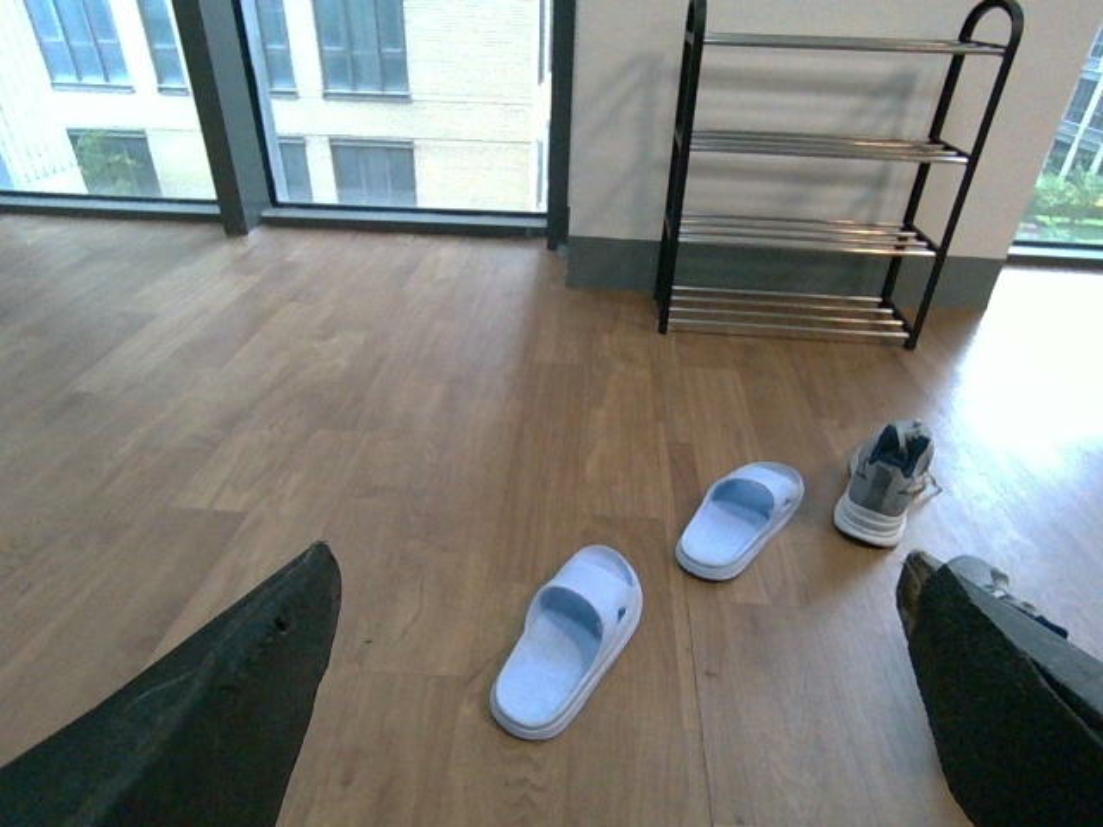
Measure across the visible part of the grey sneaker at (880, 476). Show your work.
Actual size ≈ 8.4 cm
Opposite edges: (850, 460), (914, 494)
Size in the image = √((914 − 850)² + (494 − 460)²) = 72 px
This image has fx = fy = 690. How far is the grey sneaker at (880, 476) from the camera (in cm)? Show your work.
Depth = focal length × actual size / size in the image = 690 × 8.4 / 72 = 80.5 cm
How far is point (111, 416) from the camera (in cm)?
106.3
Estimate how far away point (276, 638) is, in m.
0.081
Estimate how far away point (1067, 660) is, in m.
0.078
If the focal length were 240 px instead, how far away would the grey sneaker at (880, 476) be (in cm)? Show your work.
Depth = focal length × actual size / size in the image = 240 × 8.4 / 72 = 28.0 cm
